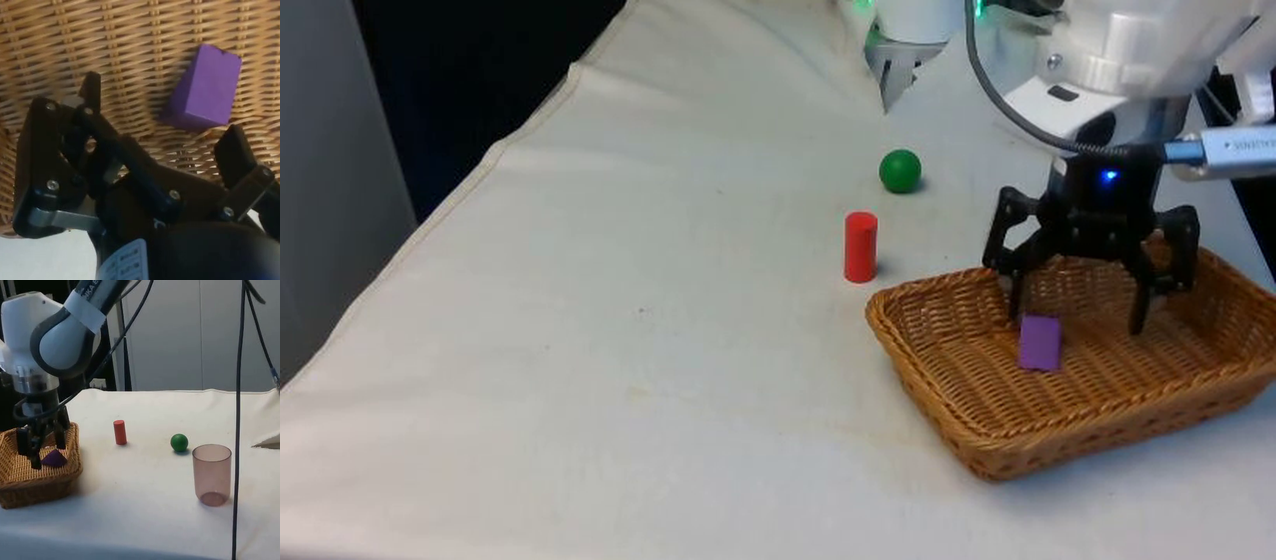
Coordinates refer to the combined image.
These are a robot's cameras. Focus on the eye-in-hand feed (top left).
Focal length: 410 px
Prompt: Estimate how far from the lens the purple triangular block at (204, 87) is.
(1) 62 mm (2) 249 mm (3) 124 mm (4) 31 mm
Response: 2

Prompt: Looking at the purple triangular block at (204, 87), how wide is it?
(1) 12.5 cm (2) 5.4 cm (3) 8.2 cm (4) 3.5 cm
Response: 4

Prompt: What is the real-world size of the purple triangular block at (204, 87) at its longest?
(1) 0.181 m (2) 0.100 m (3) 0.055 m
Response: 3

